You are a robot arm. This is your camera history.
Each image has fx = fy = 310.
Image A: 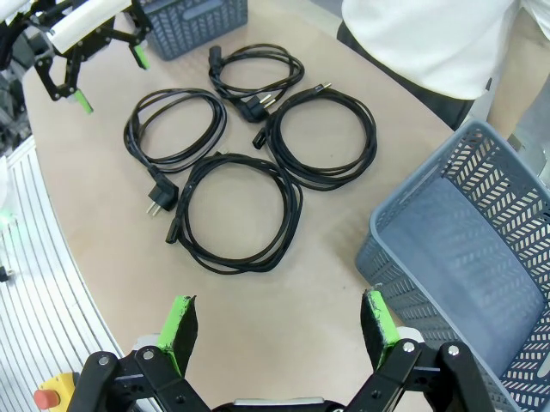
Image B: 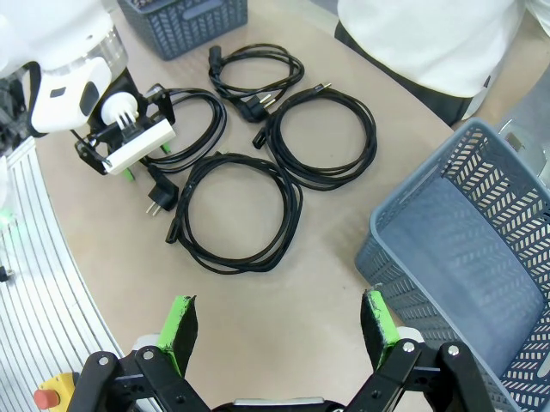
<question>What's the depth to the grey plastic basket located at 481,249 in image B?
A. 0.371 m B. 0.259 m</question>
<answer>A. 0.371 m</answer>
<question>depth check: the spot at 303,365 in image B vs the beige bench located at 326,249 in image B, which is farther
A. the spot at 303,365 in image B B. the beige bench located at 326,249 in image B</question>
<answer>B. the beige bench located at 326,249 in image B</answer>
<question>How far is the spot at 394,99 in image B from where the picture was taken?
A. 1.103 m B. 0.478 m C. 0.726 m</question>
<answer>B. 0.478 m</answer>
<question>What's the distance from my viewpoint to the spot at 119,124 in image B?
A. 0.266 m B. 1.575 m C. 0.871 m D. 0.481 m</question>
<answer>A. 0.266 m</answer>
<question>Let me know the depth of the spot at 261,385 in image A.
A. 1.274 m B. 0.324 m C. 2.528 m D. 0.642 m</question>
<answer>B. 0.324 m</answer>
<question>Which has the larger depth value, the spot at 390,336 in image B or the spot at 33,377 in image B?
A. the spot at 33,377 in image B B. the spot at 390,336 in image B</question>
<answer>A. the spot at 33,377 in image B</answer>
